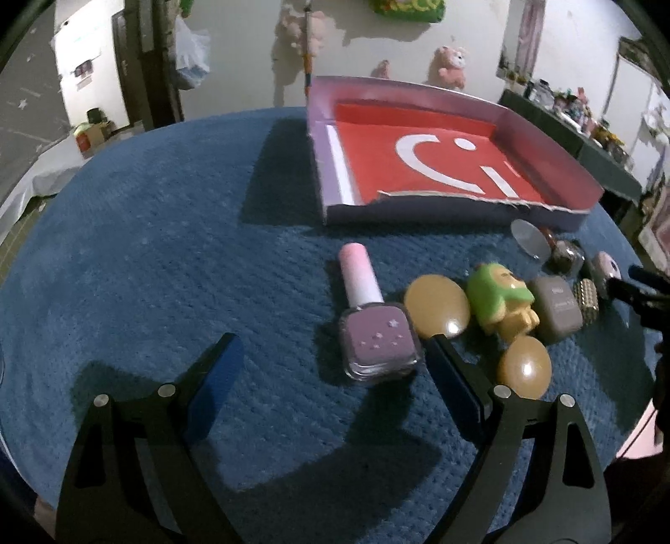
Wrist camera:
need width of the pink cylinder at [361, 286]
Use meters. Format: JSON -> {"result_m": 0.016}
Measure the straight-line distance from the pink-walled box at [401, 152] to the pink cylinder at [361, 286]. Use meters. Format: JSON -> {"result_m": 0.200}
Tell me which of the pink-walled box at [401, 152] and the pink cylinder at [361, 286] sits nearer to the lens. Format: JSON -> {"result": "pink cylinder"}
